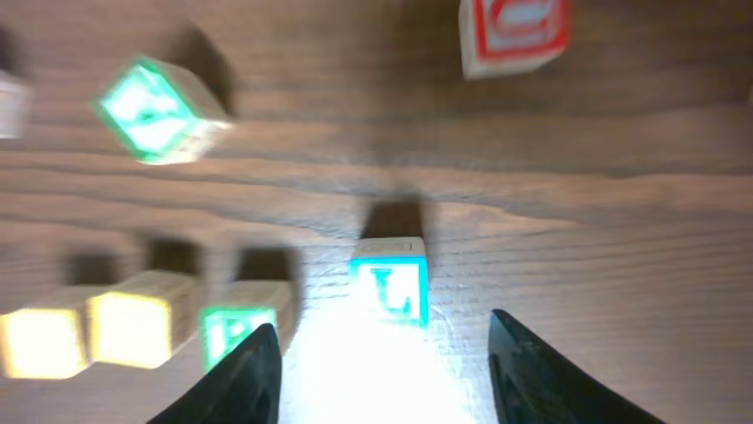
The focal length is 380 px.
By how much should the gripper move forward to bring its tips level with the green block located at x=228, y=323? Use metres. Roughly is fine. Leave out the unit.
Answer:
0.05
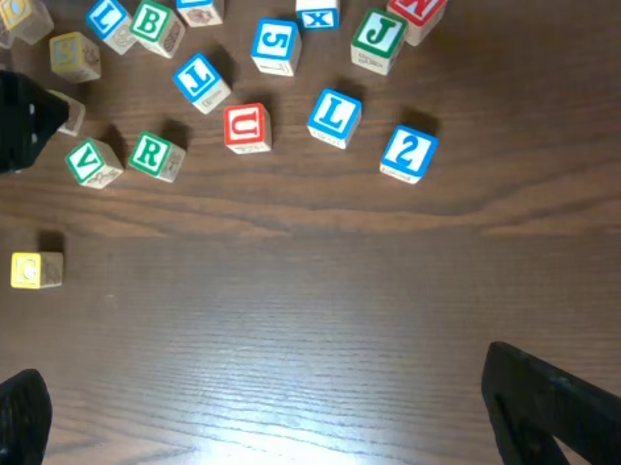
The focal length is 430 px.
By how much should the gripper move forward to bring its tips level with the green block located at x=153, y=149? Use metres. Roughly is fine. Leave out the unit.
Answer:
0.26
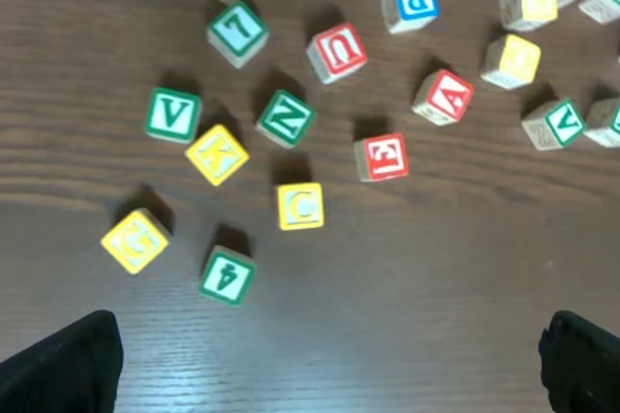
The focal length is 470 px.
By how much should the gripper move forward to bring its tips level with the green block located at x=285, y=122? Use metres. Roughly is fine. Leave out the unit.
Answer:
0.23
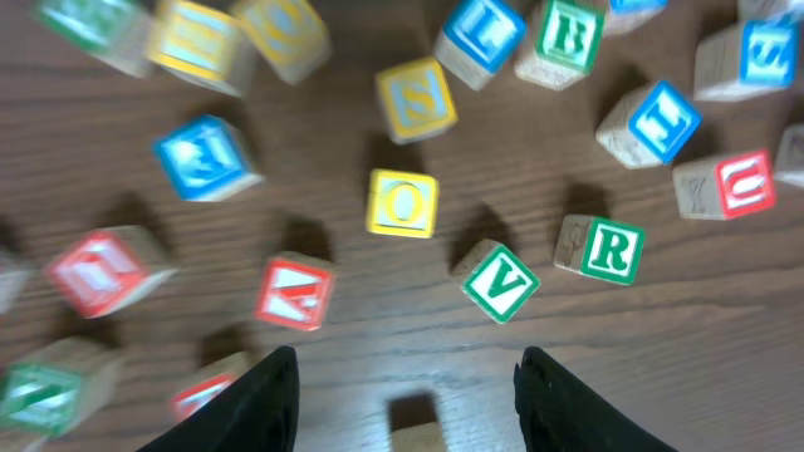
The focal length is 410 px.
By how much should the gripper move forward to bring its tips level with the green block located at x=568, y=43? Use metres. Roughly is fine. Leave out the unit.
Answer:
0.14
